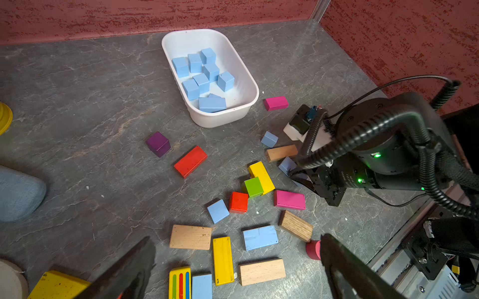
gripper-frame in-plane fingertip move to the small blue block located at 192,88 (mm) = 102 left and 29 up
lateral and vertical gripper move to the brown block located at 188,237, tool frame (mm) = 74 left and 141 down
